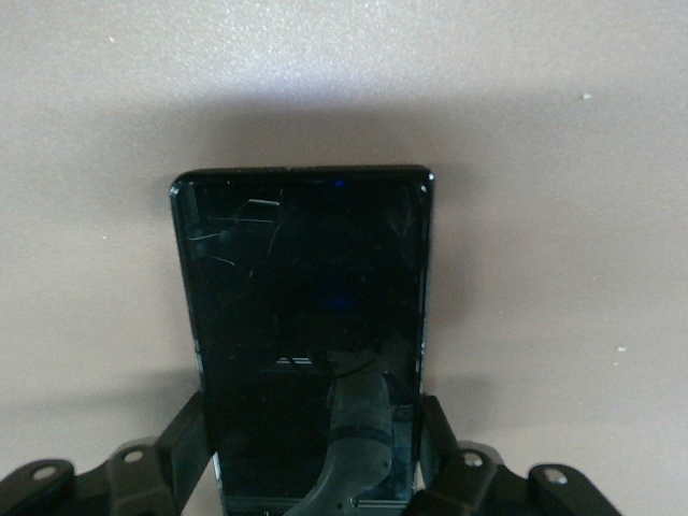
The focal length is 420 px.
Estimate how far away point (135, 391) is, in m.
0.14
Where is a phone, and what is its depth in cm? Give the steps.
Location: (304, 260)
Endpoints: (195, 341), (423, 339)
Span in pixels = sqrt((423 - 195)^2 + (341 - 339)^2) = 228 px
Physical span ≈ 6.7 cm
Depth = focal length * physical span / span in pixels = 420 * 6.7 / 228 = 12.3 cm
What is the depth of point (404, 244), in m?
0.11
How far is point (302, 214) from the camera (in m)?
0.11
